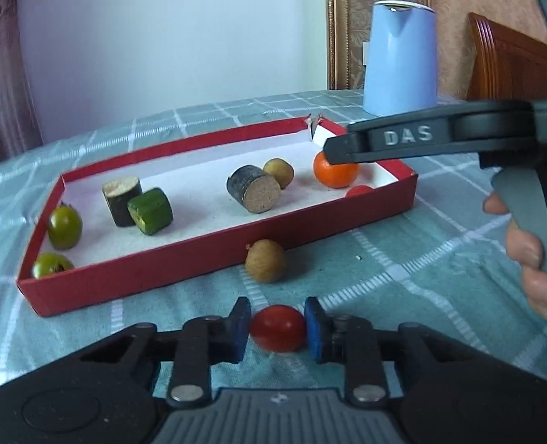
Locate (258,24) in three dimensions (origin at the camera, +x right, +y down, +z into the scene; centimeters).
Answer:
(-5.9, -72.0, 96.7)

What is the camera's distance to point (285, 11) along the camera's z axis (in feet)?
3.100

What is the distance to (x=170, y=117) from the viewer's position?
1.890 feet

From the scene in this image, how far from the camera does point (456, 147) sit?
108 millimetres

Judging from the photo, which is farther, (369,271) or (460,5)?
(460,5)

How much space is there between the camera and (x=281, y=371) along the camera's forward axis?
0.139 meters

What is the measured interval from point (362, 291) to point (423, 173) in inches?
8.01

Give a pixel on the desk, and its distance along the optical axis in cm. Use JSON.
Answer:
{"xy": [412, 265], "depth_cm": 19.9}

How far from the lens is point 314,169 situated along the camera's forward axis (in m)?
0.291

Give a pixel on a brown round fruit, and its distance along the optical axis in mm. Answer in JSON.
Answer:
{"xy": [266, 260], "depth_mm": 185}

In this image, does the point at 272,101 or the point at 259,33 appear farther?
the point at 259,33

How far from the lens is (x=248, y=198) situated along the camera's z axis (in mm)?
246

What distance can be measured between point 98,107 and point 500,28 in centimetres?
172.6

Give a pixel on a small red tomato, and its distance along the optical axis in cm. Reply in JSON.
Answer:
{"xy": [277, 327], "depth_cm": 13.3}

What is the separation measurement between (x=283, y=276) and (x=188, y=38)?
1092 mm

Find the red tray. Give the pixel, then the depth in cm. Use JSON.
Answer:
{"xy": [221, 252], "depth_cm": 19.5}

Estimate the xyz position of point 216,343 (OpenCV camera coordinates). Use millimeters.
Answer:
(-19, 40, 96)

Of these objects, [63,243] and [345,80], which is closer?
[63,243]

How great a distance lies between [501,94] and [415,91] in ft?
2.906

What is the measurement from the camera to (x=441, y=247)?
212mm

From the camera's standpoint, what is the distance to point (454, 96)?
1092 millimetres

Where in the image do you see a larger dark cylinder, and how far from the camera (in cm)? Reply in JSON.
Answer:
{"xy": [252, 188], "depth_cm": 24.4}
